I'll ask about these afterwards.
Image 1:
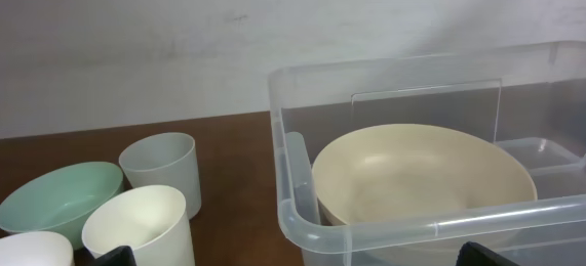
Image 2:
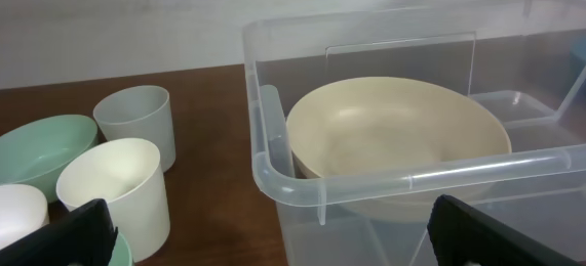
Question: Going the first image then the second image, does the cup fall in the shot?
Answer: No.

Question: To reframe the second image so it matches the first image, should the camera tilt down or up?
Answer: Up.

